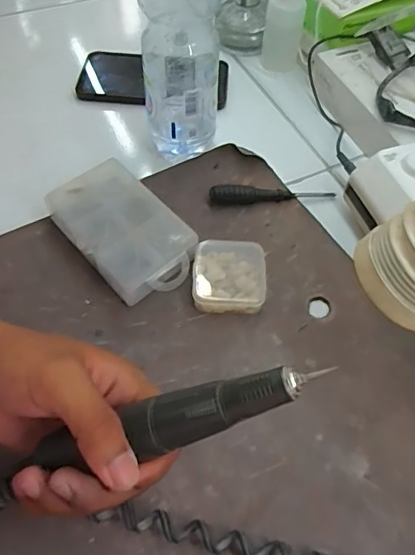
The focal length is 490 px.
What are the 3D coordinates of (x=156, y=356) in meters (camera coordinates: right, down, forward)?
(-0.037, 0.052, 0.373)

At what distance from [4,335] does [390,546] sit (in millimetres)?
254

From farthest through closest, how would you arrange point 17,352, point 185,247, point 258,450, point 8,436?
point 185,247 > point 258,450 > point 8,436 > point 17,352

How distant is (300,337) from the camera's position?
1.257ft

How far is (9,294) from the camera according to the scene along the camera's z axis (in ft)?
1.295

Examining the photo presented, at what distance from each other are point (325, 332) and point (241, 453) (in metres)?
0.107

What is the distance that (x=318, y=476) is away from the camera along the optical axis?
0.337 m

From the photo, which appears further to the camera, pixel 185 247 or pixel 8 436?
pixel 185 247

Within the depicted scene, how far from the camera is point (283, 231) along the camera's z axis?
0.430 m

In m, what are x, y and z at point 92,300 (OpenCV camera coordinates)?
(-0.089, 0.013, 0.394)

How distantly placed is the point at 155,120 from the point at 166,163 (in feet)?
0.153

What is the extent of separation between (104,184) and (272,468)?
0.251 meters

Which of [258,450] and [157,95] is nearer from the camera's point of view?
[258,450]

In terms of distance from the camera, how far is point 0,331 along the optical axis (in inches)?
11.22

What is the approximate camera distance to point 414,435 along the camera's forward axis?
0.349 meters

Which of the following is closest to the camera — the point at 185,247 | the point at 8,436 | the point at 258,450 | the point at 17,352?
the point at 17,352

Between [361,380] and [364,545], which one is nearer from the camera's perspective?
[364,545]

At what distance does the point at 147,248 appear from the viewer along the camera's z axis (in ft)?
1.259

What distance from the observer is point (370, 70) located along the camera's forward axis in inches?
19.02

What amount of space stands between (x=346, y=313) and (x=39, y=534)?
24.9cm

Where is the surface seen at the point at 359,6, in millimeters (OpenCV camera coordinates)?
(163, -290, 475)

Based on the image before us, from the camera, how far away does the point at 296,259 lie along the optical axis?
0.415 meters

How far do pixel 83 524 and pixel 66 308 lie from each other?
143mm
